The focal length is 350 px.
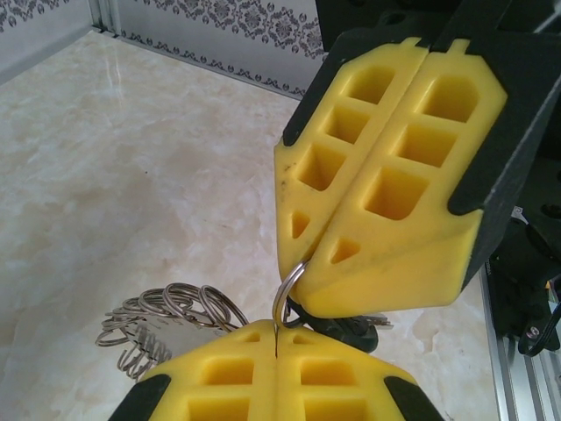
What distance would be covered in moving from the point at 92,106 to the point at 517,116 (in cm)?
54.9

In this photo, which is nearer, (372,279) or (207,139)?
(372,279)

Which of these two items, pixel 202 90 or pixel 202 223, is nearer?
pixel 202 223

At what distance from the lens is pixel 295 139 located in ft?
0.289

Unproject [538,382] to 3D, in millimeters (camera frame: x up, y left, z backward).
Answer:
(-178, -277, -358)

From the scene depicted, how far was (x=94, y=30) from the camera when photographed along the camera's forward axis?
658 millimetres

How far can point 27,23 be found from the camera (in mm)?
544

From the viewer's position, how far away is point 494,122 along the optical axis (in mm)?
66

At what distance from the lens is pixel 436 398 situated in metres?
0.327

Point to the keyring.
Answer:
(166, 309)

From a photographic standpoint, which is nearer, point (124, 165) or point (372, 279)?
point (372, 279)

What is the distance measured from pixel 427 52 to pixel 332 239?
4.8 cm

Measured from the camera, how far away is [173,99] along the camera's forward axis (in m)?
0.543

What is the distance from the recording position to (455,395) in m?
0.333

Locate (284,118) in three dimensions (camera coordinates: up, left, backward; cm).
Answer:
(15.5, -1.6, -56.7)

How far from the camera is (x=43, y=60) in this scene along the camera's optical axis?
1.814 ft

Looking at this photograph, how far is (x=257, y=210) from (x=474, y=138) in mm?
372

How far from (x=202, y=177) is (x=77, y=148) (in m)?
0.164
